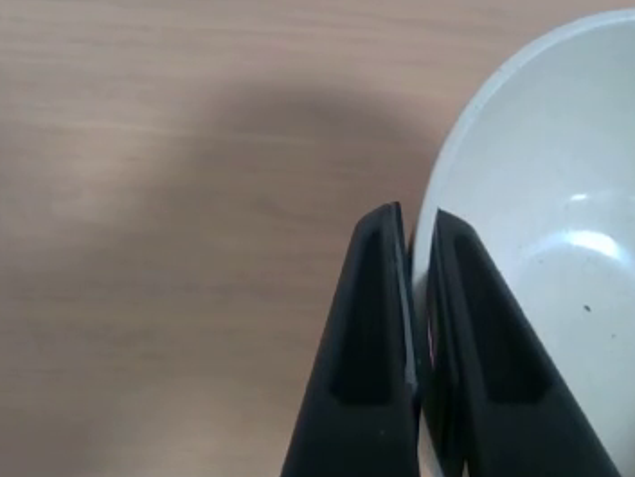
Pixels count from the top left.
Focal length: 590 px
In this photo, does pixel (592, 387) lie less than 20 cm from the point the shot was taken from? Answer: Yes
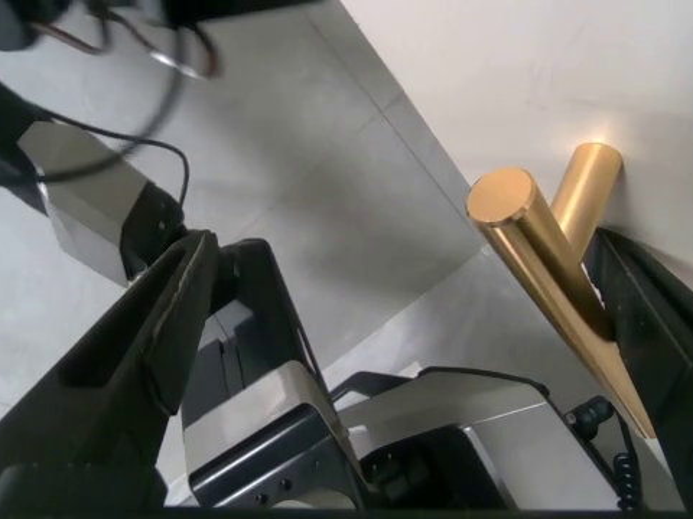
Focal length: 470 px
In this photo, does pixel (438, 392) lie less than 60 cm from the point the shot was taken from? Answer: No
